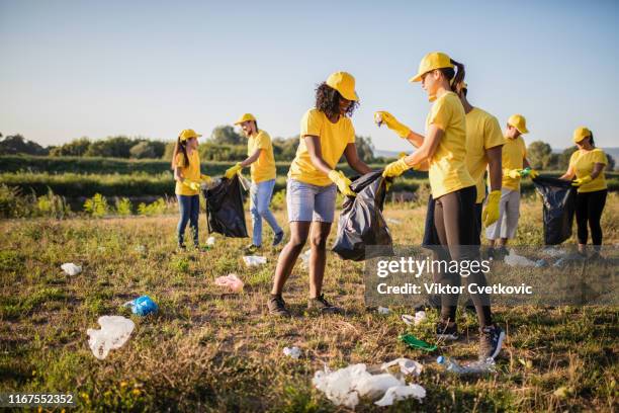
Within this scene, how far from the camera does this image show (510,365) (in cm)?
251

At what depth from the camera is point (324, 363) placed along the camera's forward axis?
2.51 metres

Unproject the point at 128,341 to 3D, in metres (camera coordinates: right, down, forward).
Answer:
(-1.15, 0.86, 2.70)

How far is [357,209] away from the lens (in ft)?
10.1

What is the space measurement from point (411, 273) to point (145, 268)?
2.89 metres

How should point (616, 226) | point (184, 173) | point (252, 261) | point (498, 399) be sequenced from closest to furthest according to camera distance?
1. point (498, 399)
2. point (252, 261)
3. point (184, 173)
4. point (616, 226)

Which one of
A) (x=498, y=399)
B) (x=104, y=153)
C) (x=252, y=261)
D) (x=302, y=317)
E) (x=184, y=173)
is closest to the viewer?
(x=498, y=399)

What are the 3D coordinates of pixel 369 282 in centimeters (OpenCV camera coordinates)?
(60, 77, 425)

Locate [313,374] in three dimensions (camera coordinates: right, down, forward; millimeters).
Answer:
(20, 957, 2422)

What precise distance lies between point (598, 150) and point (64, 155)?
38109mm

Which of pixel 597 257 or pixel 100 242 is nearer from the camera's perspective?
pixel 597 257

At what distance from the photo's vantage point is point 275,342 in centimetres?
285

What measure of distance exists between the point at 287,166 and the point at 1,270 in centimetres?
3029

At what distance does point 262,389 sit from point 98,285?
8.35 feet

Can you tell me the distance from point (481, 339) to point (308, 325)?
1.19 meters

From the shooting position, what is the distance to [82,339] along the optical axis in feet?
9.26

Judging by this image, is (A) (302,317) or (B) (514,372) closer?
(B) (514,372)

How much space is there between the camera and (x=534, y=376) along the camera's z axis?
2.37 metres

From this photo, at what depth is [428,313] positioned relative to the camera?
3326mm

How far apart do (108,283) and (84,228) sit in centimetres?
328

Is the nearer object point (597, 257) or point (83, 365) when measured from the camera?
point (83, 365)

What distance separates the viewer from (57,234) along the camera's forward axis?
21.3 ft

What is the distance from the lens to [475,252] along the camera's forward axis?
268cm
